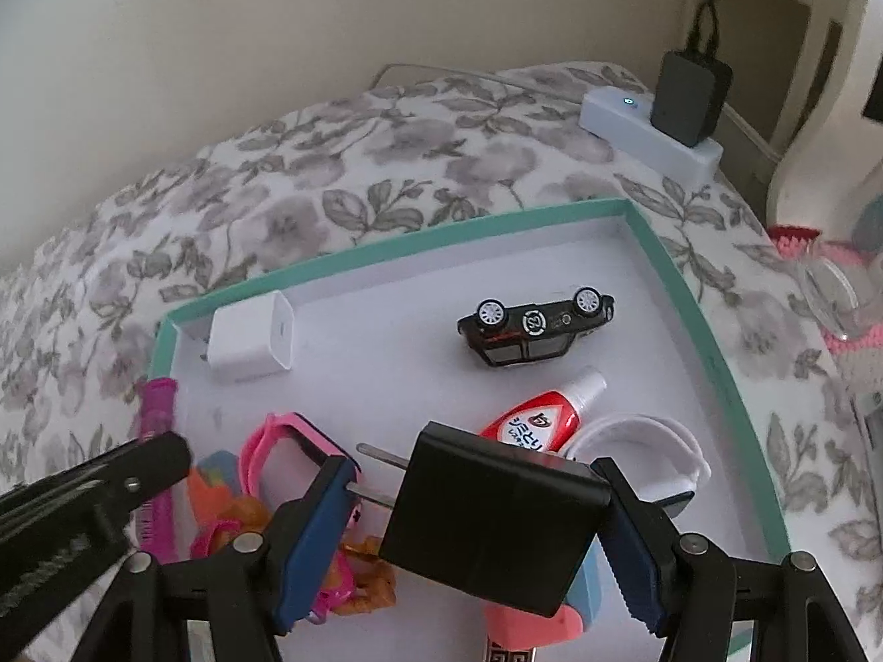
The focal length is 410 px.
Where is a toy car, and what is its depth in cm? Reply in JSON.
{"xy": [526, 332], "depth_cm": 17.0}
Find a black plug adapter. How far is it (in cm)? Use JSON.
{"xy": [692, 81], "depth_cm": 18.8}
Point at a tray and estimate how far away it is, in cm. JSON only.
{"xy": [383, 362], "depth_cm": 20.1}
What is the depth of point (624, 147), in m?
0.27
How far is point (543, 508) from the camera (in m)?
0.09
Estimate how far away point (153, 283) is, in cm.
25.6
